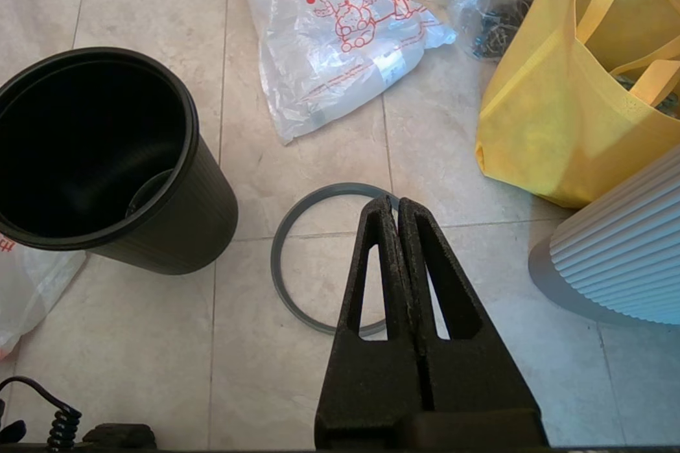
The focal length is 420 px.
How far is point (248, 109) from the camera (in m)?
0.77
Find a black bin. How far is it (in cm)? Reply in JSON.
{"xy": [94, 177], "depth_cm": 63.2}
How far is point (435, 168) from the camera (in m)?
0.74
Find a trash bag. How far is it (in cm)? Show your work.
Position in the image: (345, 41)
Opposite edges: (259, 68), (455, 34)
Apparent span = √((455 − 259)² + (68 − 34)²) = 199 px
Real span ≈ 36.2 cm
Distance = focal length × real span ÷ apparent span = 420 × 36.2 ÷ 199 = 76.4 cm
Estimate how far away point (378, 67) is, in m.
0.73
